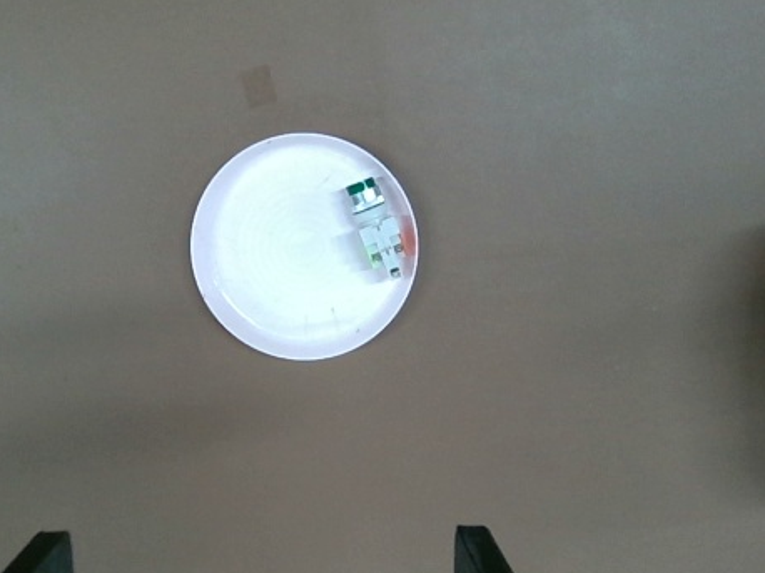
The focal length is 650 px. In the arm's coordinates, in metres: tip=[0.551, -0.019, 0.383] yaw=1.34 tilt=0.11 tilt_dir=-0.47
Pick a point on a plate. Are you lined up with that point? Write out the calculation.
Plate: pixel (283, 273)
Where the gripper would land: (309, 282)
Gap right in the image ≈ -0.021 m
Gap up in the image ≈ 0.008 m
Image right, in the arm's axes = (cos(yaw), sin(yaw)) = (cos(1.34), sin(1.34)) = (0.229, 0.973)
Image up, in the arm's axes = (-sin(yaw), cos(yaw)) = (-0.973, 0.229)
Move = gap right × image right + gap up × image up = -0.021 × (0.229, 0.973) + 0.008 × (-0.973, 0.229) = (-0.013, -0.019) m
New position = tip + move = (0.551, -0.019) + (-0.013, -0.019) = (0.538, -0.038) m
Distance to move = √((-0.013)² + (-0.019)²) = 0.023 m
Lined up (within 0.02 m)? 0.023 ≥ 0.02, so no
